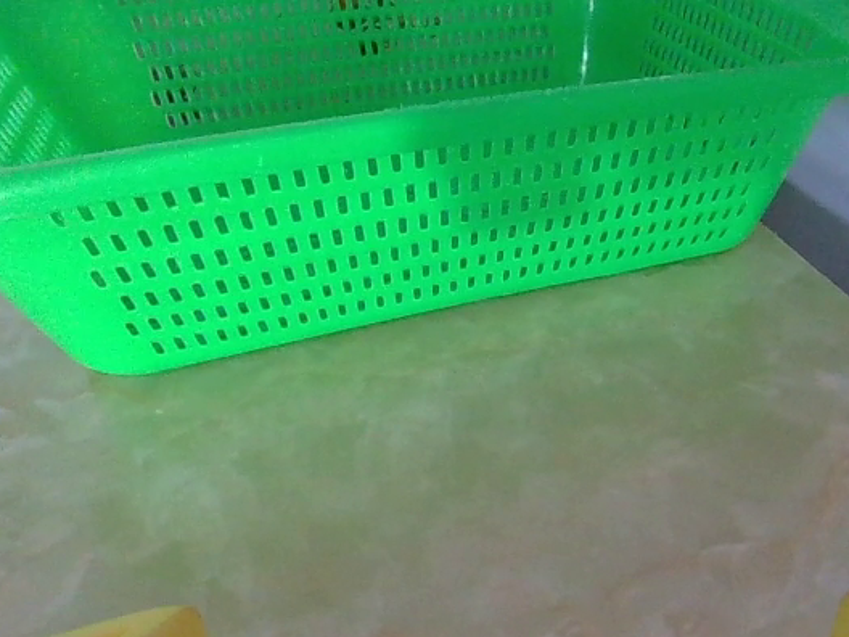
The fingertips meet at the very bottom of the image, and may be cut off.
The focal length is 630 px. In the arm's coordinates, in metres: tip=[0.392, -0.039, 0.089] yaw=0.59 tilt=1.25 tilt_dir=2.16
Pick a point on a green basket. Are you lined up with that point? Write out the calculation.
Green basket: at (423, 226)
Spot straight below the gripper: below the picture
Offset right in the picture ≈ -0.030 m
Offset up in the picture ≈ 0.155 m
Picture right, in the arm's axes = (cos(yaw), sin(yaw)) = (cos(0.59), sin(0.59)) = (0.831, 0.556)
Picture up, in the arm's axes = (-sin(yaw), cos(yaw)) = (-0.556, 0.831)
Move = offset right × picture right + offset up × picture up = -0.030 × (0.831, 0.556) + 0.155 × (-0.556, 0.831) = (-0.111, 0.112) m
New position = tip + move = (0.392, -0.039) + (-0.111, 0.112) = (0.281, 0.073) m
Length of the move = √((-0.111)² + 0.112²) = 0.158 m
Lined up (within 0.02 m)? 0.158 ≥ 0.02, so no
